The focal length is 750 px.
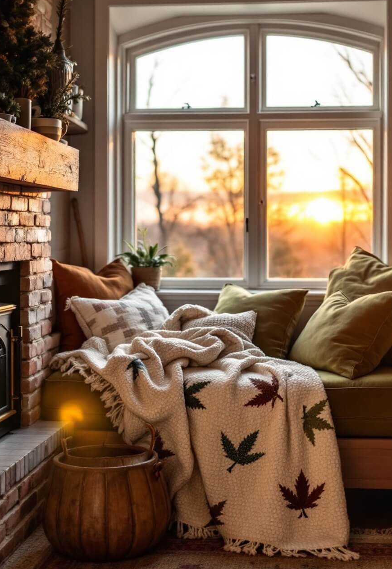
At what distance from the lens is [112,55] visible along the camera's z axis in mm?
4204

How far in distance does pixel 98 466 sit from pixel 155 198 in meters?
2.04

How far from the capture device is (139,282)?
4105mm

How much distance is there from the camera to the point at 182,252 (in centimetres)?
438

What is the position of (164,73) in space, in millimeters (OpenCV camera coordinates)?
(-186, -1241, 4393)

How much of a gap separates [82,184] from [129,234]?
42 cm

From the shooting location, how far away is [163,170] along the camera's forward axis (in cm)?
439

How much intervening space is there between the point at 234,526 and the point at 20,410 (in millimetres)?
1004

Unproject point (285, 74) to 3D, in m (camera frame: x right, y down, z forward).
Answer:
(0.52, -1.21, 4.31)

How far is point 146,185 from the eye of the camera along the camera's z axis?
441 centimetres

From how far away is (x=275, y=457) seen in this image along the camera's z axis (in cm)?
281

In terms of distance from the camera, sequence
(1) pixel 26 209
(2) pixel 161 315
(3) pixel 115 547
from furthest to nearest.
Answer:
(2) pixel 161 315 > (1) pixel 26 209 > (3) pixel 115 547

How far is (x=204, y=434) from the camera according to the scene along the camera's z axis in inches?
113

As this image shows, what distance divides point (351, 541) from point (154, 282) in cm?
183

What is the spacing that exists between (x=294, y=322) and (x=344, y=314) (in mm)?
376

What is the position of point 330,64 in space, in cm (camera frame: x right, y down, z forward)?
(77, -126, 429)

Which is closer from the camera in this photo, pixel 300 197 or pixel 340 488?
pixel 340 488

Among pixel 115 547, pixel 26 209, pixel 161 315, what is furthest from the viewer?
pixel 161 315

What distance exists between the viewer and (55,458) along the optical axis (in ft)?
8.91

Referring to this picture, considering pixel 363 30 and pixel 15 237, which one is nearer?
pixel 15 237

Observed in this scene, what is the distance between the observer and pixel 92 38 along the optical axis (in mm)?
4115

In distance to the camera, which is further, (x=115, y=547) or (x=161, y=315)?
(x=161, y=315)

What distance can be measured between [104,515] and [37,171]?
4.11 feet
